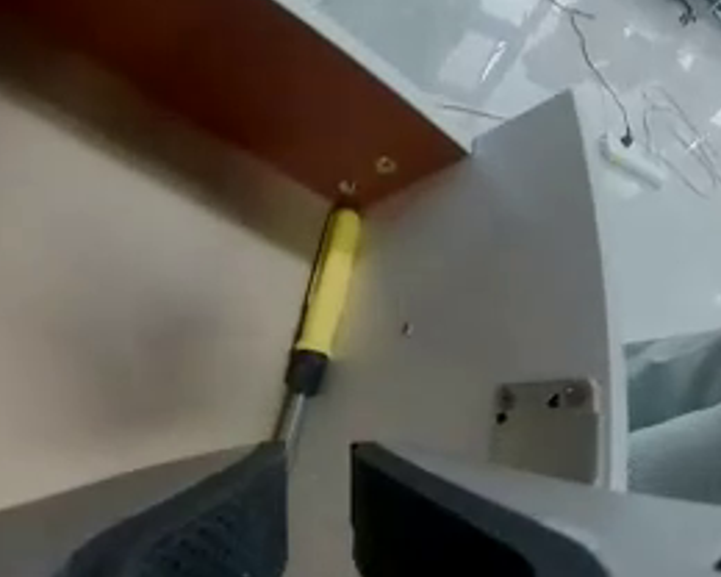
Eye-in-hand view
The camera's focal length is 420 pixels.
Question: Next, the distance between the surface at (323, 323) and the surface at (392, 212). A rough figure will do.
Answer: approximately 7 cm

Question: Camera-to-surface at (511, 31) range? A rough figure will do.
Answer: approximately 123 cm

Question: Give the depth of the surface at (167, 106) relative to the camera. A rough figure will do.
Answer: approximately 20 cm

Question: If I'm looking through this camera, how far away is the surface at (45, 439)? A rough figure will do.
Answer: approximately 15 cm

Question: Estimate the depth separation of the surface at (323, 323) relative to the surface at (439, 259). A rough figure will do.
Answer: approximately 3 cm

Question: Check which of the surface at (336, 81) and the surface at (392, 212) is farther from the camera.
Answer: the surface at (392, 212)

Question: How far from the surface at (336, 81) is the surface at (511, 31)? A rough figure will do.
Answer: approximately 141 cm

